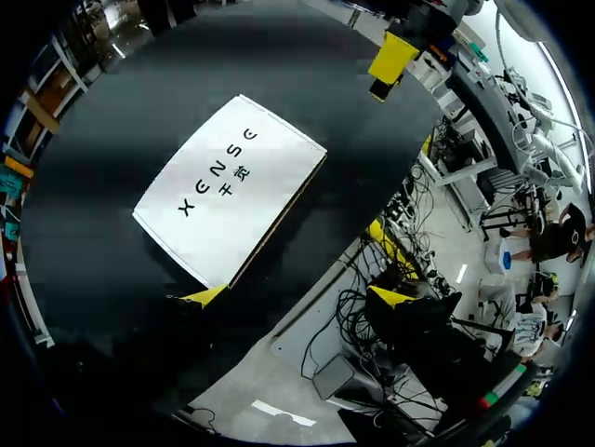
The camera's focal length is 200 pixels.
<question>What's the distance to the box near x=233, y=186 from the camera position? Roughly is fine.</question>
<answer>About 192 mm</answer>
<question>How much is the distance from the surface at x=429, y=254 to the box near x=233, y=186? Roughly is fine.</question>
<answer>About 1393 mm</answer>
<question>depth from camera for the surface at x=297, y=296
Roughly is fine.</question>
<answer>About 231 mm</answer>
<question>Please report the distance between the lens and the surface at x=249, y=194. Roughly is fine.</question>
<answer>About 195 mm</answer>
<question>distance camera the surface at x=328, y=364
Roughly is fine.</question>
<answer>About 829 mm</answer>
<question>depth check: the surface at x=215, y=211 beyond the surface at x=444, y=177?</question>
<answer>No</answer>
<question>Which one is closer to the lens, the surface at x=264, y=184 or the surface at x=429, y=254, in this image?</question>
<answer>The surface at x=264, y=184</answer>
